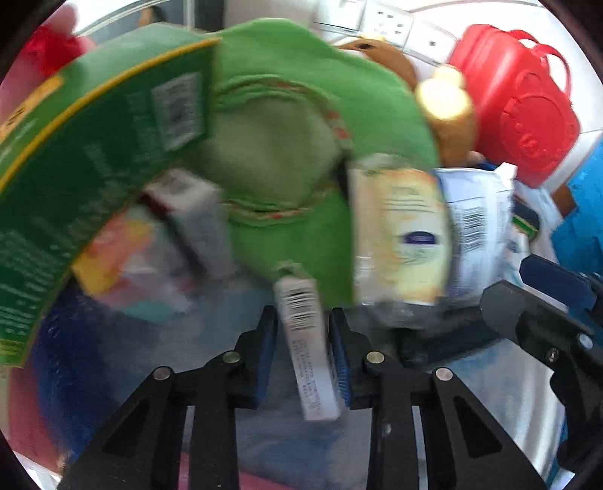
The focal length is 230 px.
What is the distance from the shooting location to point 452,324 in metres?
0.11

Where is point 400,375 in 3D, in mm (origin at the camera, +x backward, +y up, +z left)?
(-65, -41, -34)

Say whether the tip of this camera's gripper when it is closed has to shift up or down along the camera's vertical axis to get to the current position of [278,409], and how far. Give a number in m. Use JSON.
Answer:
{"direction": "down", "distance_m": 0.051}

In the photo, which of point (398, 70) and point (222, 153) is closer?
point (222, 153)

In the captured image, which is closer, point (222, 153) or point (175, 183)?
point (175, 183)

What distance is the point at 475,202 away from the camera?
0.313 ft

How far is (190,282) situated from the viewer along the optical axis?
118 mm

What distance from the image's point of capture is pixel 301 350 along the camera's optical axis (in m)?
0.10

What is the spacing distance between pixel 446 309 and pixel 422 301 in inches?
1.73

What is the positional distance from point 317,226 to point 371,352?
7.3 centimetres

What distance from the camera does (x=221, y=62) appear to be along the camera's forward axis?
3.41 inches

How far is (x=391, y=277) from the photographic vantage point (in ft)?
0.33

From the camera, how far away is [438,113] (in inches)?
3.74

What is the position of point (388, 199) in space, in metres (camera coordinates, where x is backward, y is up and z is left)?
(-0.102, 0.026, -0.041)

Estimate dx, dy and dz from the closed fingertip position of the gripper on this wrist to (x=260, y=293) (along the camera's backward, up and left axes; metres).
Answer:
(-0.004, 0.011, 0.023)

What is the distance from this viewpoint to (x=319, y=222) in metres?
0.13

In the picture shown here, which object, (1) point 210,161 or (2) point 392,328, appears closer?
(1) point 210,161

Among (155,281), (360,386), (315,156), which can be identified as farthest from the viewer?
(315,156)

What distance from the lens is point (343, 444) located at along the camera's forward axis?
100mm

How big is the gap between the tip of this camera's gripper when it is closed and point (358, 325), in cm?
3.6

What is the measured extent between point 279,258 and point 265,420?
0.305ft

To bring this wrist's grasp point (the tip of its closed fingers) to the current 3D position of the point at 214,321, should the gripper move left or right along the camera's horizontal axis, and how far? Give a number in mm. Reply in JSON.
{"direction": "left", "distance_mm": 49}

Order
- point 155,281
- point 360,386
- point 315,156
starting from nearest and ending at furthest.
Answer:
point 360,386
point 155,281
point 315,156

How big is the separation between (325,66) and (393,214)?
0.10 m

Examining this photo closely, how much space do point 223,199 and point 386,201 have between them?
0.08 metres

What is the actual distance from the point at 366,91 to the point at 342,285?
0.370 ft

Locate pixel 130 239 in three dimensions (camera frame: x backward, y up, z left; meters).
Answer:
(-0.070, 0.006, 0.064)
